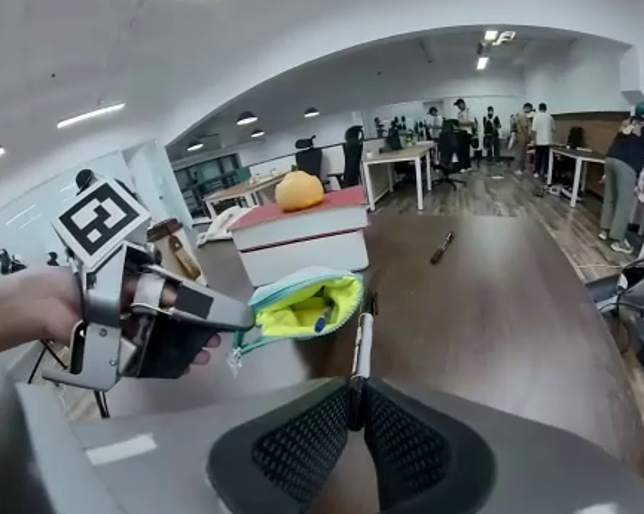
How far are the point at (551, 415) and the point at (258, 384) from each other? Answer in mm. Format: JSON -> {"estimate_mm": 338}
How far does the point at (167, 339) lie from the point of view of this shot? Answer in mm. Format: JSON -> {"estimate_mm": 187}
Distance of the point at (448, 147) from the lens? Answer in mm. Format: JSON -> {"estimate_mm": 2992}
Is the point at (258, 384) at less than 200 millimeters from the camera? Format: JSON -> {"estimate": false}
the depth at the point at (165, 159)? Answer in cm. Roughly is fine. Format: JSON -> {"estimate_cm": 467}
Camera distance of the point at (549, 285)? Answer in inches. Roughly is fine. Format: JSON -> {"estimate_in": 10}
